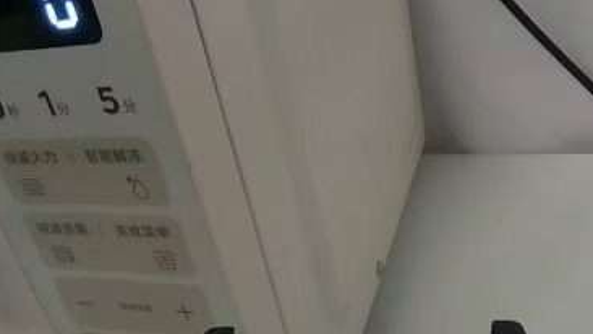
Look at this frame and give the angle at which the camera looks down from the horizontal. 28°.
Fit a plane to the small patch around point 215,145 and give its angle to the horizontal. 89°.
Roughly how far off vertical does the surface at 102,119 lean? 0°.
